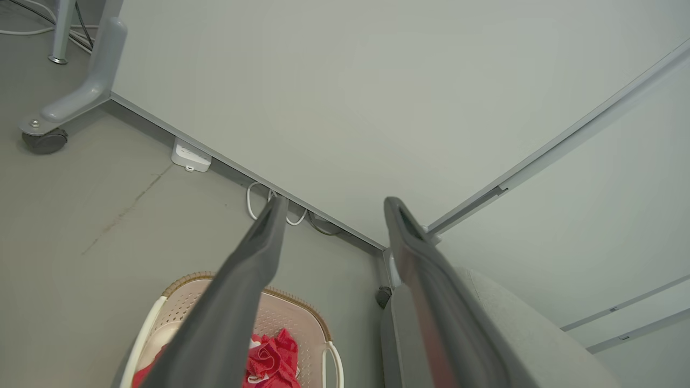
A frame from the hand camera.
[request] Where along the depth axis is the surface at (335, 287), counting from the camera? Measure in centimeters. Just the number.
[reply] 77.6
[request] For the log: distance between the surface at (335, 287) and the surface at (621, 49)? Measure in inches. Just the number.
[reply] 35.8
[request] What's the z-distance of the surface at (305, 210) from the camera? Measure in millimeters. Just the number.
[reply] 867
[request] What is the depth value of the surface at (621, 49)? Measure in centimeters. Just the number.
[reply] 54.4
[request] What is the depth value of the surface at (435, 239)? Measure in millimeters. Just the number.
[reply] 914
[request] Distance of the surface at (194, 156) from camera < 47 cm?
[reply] No
